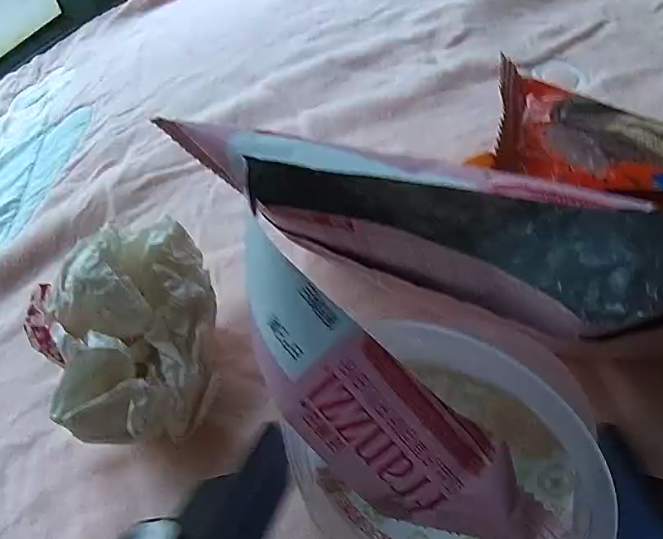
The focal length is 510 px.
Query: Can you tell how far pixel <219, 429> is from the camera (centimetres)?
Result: 14.8 cm
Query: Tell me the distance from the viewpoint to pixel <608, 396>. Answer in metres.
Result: 0.117 m
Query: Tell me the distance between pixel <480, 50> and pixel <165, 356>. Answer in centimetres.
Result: 19.8 cm
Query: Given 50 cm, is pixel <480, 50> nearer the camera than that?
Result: yes
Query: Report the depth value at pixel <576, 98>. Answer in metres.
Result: 0.131 m
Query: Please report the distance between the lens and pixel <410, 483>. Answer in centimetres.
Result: 7.8 cm
